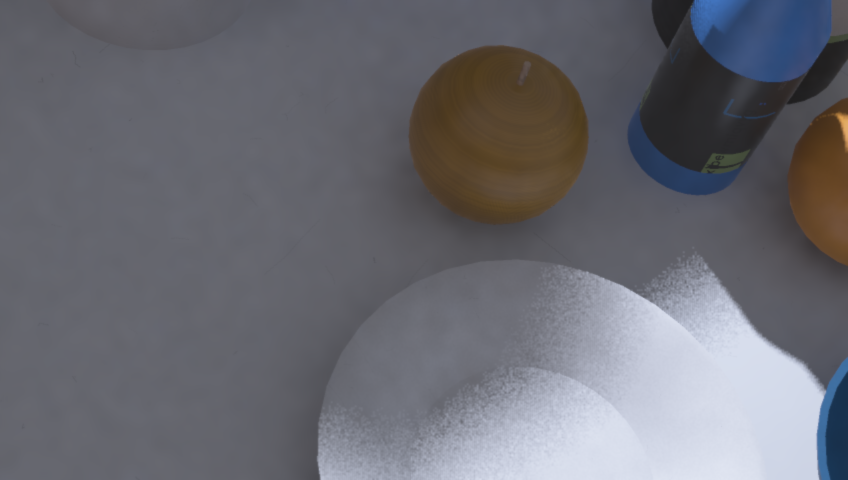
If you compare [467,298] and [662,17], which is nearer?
[467,298]

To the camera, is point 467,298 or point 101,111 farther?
point 101,111

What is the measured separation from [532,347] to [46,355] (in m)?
0.17

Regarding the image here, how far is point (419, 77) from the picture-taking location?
551mm

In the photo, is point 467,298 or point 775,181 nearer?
point 467,298

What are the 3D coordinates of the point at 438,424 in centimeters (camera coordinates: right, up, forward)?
(0.5, -6.2, 46.4)

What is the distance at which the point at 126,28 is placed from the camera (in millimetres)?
520

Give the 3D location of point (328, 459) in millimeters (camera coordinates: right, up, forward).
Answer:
(-30, -69, 430)

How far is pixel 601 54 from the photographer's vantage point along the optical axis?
0.58 m

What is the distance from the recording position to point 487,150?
1.550ft

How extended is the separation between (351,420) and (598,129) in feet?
0.58

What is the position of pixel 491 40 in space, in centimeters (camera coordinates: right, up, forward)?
(2.8, 8.3, 57.0)

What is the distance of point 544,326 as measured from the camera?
486 millimetres

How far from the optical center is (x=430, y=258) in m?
0.51

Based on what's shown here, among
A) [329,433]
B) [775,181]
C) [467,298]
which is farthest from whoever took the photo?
[775,181]

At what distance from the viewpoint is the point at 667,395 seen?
47.9 cm

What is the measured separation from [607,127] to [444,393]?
0.15 m

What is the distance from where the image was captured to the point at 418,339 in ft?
1.54

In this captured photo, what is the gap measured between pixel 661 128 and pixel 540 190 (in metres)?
0.07

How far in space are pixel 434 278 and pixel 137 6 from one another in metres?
0.15

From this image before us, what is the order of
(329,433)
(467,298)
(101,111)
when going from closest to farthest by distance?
(329,433)
(467,298)
(101,111)

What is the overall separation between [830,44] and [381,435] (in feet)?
0.82

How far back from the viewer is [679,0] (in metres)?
0.57
